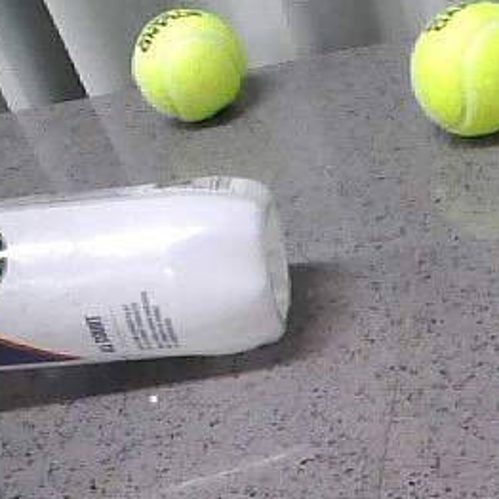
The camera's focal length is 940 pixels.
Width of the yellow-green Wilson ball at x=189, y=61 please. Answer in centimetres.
6.5 centimetres.

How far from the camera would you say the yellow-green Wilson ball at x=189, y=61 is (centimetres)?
56.2 centimetres.

